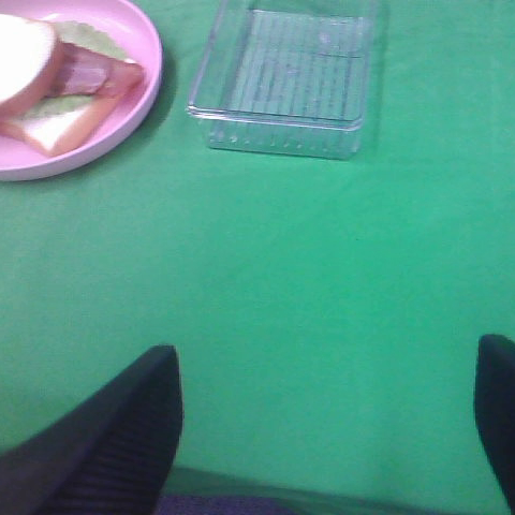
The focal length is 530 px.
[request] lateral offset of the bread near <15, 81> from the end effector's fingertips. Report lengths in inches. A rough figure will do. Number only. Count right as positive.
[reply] -9
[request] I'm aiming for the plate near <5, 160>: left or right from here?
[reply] left
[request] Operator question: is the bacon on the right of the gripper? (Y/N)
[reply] N.
